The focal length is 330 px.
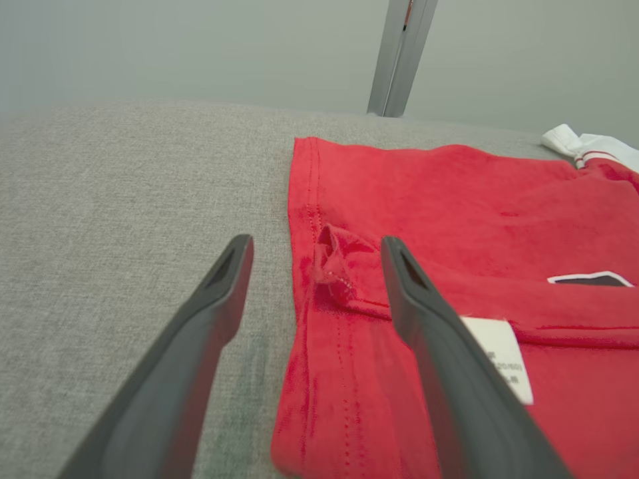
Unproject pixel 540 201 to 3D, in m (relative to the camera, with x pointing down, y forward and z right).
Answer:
(-0.024, 0.202, 0.136)

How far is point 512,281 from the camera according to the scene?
161 millimetres

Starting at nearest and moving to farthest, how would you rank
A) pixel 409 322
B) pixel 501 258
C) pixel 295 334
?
pixel 409 322
pixel 295 334
pixel 501 258

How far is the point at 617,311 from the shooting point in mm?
148

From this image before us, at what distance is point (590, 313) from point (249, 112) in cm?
28.0

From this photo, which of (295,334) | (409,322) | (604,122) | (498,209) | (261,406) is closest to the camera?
(409,322)

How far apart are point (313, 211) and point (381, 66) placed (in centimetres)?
49.9

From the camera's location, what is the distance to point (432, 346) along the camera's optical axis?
0.073 metres

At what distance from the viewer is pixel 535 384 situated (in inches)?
5.14

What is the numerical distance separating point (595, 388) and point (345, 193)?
0.142m

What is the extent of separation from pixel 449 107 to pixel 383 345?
609 millimetres

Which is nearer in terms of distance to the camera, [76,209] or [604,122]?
[76,209]

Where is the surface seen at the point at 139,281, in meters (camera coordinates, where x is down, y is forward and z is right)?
(0.020, 0.149, -0.085)

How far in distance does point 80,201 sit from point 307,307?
6.00 inches

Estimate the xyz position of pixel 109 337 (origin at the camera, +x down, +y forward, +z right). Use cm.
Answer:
(4.1, 13.0, -8.6)

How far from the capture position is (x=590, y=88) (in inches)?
23.20

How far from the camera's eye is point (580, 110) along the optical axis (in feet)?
2.029

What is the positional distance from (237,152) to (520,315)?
19.9 centimetres

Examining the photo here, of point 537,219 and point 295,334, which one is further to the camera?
point 537,219

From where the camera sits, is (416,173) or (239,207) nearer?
(239,207)

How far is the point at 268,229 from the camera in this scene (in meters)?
0.180

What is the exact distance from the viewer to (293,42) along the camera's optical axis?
53.6cm

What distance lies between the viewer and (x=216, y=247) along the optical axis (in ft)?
0.550
